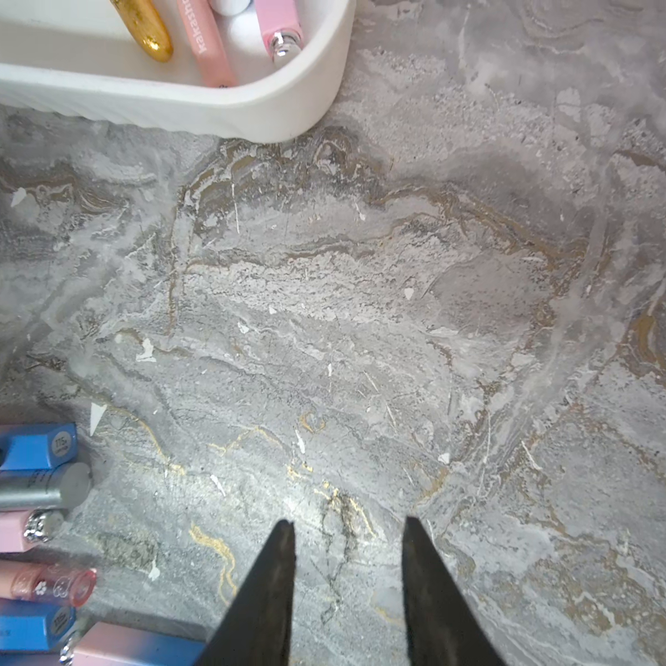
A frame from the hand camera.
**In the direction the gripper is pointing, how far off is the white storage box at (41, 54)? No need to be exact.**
Roughly 20cm

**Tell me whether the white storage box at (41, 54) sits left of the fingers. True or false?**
True

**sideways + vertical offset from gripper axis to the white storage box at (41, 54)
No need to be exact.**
19cm left and 13cm up

